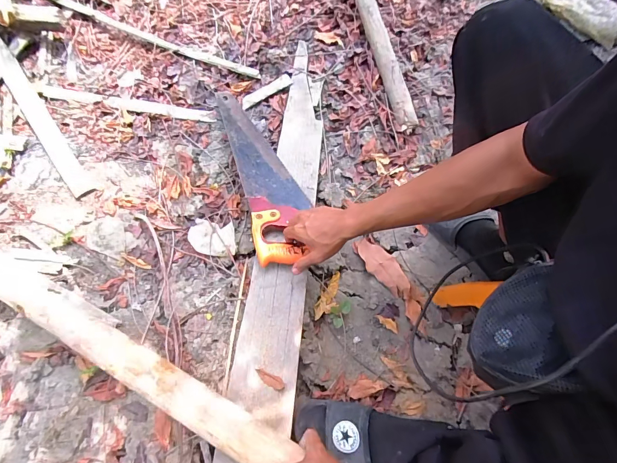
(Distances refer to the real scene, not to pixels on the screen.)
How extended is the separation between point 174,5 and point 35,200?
0.70 m

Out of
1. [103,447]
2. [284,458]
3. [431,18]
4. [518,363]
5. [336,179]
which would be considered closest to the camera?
[518,363]

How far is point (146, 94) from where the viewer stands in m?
0.93

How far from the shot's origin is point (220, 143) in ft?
2.79

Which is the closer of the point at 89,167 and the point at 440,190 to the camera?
the point at 440,190

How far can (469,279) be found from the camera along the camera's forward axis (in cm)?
73.2

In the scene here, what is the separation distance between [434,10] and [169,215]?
3.100 feet

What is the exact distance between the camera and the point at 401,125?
2.801 feet

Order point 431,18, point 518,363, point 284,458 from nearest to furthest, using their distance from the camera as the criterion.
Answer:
point 518,363 → point 284,458 → point 431,18

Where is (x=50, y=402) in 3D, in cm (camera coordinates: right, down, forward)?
(-46.3, 30.7, 63.9)

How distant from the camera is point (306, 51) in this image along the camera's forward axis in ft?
3.12

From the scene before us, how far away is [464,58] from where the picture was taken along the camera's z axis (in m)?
0.44

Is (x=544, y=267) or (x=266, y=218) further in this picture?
(x=266, y=218)

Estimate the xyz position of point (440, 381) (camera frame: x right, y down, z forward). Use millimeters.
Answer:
(248, 280, 667)

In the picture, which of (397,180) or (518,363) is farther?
(397,180)

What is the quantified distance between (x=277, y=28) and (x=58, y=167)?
2.226 feet

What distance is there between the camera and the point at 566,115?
30.3 centimetres

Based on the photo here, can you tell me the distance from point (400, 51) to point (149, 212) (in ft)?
2.52

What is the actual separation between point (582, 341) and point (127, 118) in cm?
99.8

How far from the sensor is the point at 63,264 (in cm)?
73.5

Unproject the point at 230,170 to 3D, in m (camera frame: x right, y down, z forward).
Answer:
(-0.182, -0.141, 0.826)

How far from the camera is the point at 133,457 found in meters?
0.60

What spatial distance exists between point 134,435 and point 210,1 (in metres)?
1.14
